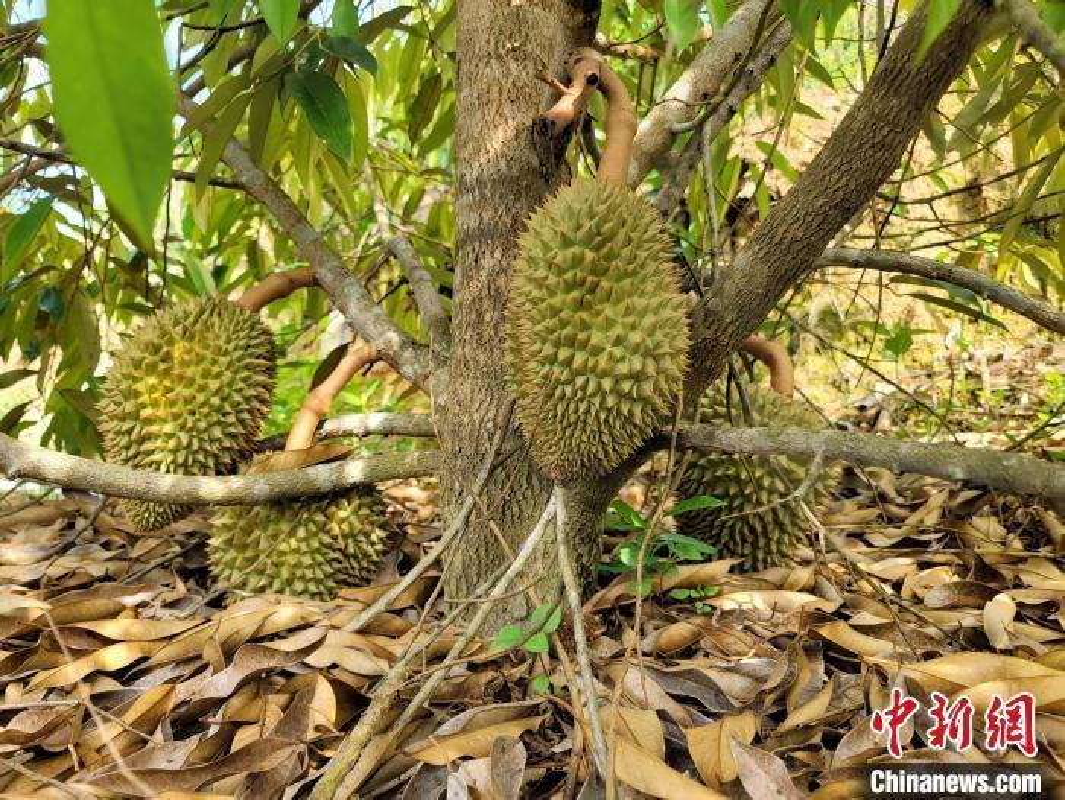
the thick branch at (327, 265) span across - 3.3cm
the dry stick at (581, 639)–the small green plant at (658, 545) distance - 32.4cm
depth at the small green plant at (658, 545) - 122.2cm
